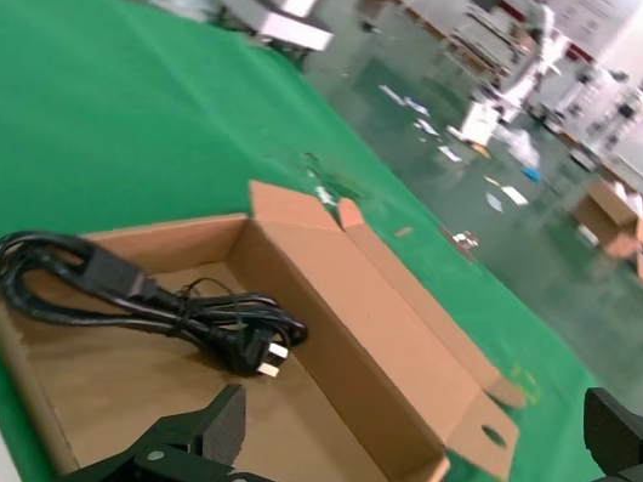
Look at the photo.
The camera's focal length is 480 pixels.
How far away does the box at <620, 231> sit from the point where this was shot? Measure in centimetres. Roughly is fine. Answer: Approximately 365cm.
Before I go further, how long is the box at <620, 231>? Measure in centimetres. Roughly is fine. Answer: 54cm end to end.
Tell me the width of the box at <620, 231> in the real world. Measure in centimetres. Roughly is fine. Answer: 37cm, roughly.
